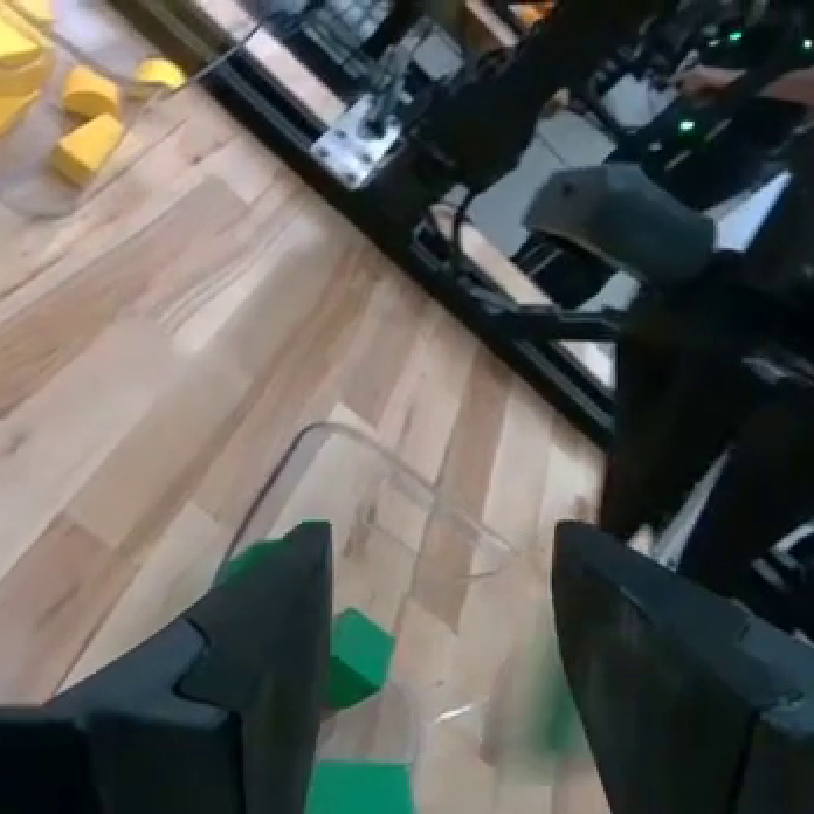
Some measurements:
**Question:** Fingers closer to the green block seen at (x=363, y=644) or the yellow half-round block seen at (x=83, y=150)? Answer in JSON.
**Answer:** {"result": "green block"}

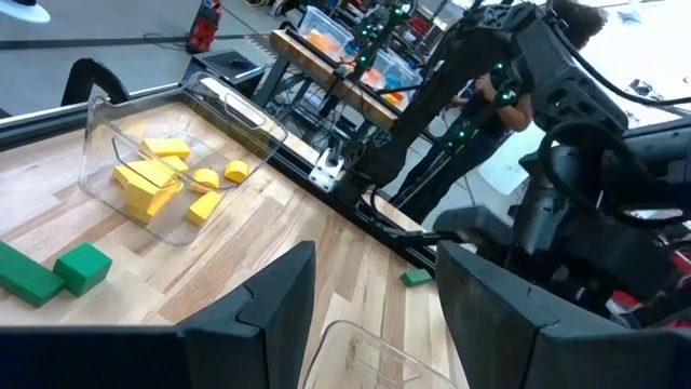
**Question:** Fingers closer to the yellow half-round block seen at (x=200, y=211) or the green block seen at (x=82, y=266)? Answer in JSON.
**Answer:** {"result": "green block"}

